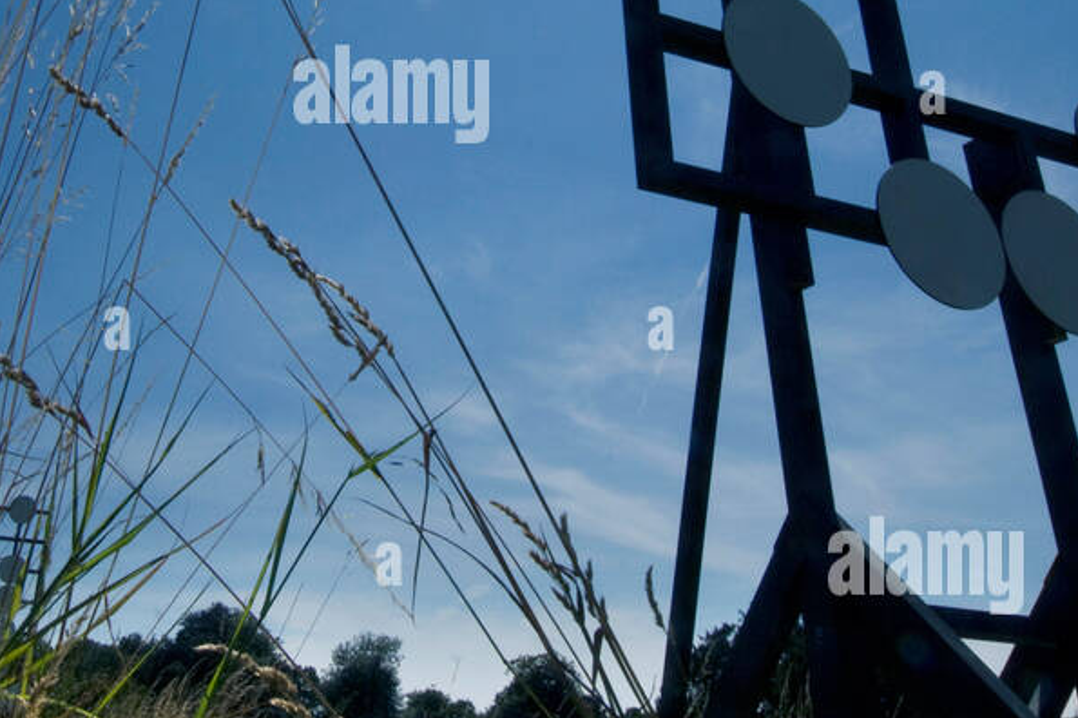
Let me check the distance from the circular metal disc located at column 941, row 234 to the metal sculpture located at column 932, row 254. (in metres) 0.08 m
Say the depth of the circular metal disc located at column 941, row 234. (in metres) 4.31 m
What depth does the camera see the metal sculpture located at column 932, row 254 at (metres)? 4.26 m
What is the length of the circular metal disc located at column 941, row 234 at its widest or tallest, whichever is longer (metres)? 0.47 m
